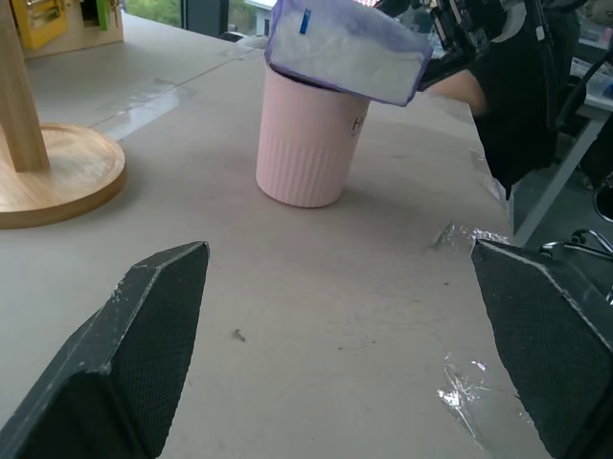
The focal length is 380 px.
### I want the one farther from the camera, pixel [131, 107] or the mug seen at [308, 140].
pixel [131, 107]

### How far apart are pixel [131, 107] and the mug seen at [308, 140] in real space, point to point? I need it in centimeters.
23.5 cm

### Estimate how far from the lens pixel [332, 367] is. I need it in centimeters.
19.1 cm

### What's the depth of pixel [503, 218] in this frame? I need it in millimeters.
344 mm

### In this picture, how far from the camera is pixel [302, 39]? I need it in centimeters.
22.3 cm

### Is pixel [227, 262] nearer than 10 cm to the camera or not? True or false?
false

